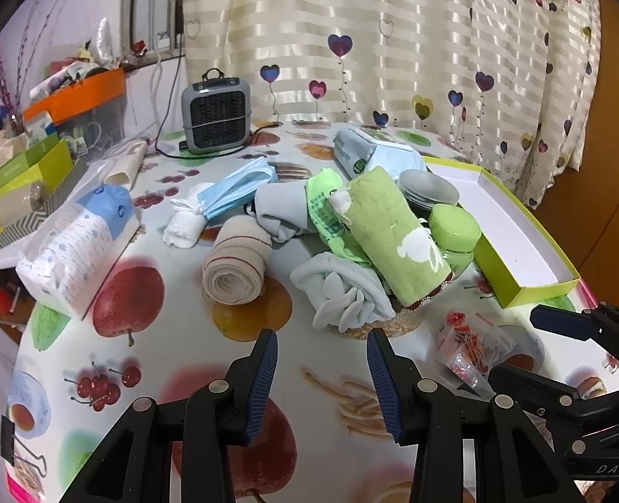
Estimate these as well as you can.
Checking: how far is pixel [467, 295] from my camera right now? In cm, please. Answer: 22.4 centimeters
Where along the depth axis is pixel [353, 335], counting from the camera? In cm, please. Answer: 19.1 centimeters
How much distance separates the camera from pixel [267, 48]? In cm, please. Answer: 47.6 centimeters
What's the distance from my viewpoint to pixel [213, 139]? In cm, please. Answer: 41.2 centimeters
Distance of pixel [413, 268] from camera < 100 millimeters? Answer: No
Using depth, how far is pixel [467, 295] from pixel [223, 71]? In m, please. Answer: 0.658 meters
